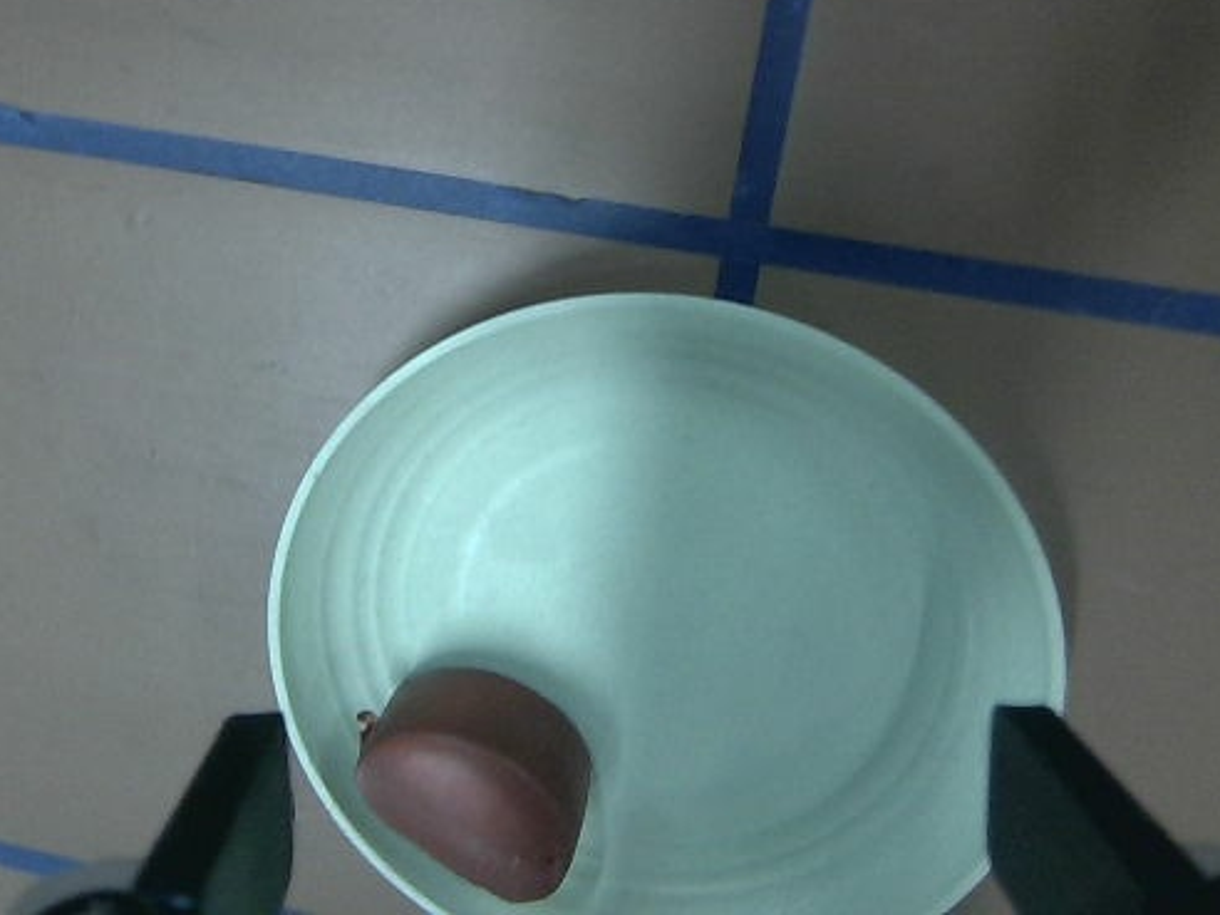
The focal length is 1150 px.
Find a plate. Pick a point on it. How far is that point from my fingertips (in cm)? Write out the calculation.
Where the fingertips would meet: at (631, 735), depth ≈ 16.0 cm
Plate: at (675, 512), depth ≈ 30.1 cm
Forward = object depth - fingertip depth = 30.1 - 16.0 = 14.1 cm
Right of the fingertips ≈ 2.2 cm
Down from the fingertips ≈ -0.7 cm
Straight-line distance = √(forward² + right² + down²) = √(14.1² + 2.2² + (-0.7)²) = 14.3 cm
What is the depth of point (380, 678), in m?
0.326
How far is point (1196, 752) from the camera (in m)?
0.299
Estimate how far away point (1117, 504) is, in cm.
28.5
